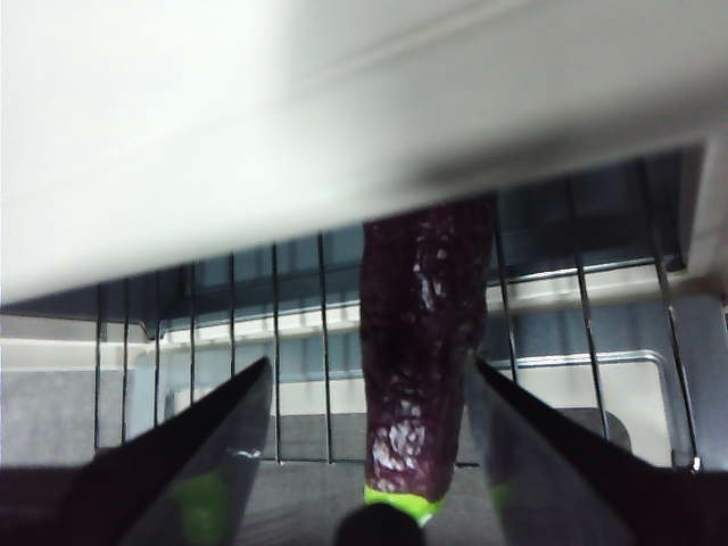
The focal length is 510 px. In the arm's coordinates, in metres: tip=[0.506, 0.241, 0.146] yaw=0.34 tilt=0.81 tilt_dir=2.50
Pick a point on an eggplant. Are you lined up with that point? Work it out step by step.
Eggplant: pixel (420, 342)
Going straight down, the gripper lands at: (385, 372)
Gap right in the picture: about 0.010 m
Gap up in the picture: about 0.008 m
Picture right, in the arm's axes = (cos(yaw), sin(yaw)) = (cos(0.34), sin(0.34)) = (0.943, 0.333)
Picture up, in the arm's axes = (-sin(yaw), cos(yaw)) = (-0.333, 0.943)
Move = gap right * picture right + gap up * picture up = 0.010 * (0.943, 0.333) + 0.008 * (-0.333, 0.943) = (0.007, 0.011) m
Goal = tip + move = (0.506, 0.241) + (0.007, 0.011) = (0.513, 0.252) m
Length of the move = sqrt(0.007^2 + 0.011^2) = 0.013 m
Lined up (within 0.02 m)? 0.013 < 0.02, so yes
